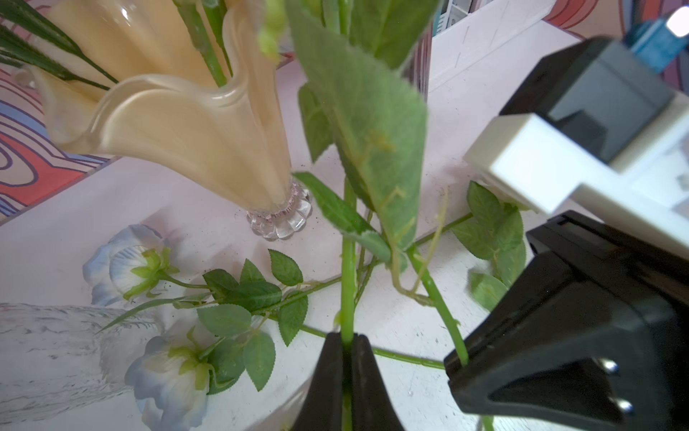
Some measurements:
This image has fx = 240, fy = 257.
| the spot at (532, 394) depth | 114 mm |
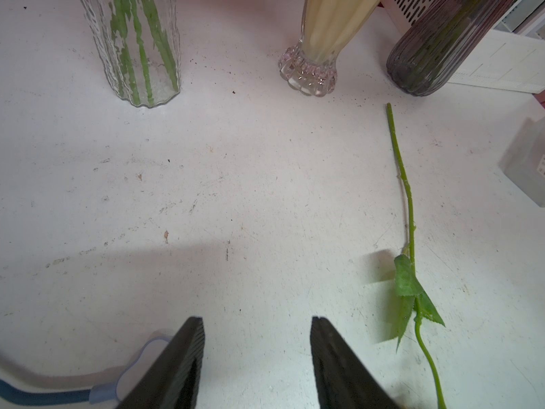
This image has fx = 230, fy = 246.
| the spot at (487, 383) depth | 235 mm |
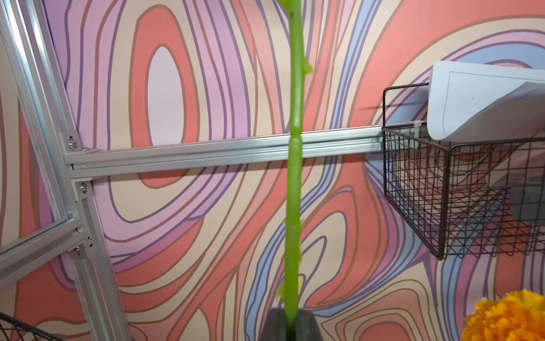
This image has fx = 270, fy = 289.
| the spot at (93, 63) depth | 373 mm |
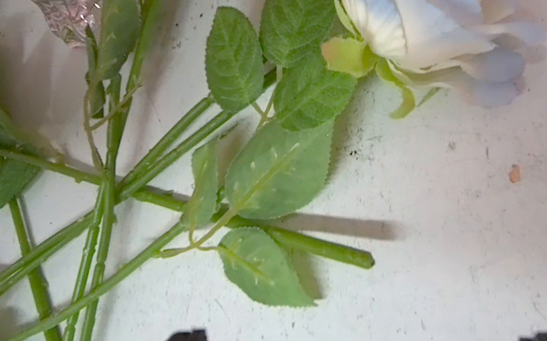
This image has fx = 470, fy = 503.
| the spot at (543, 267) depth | 161 mm |
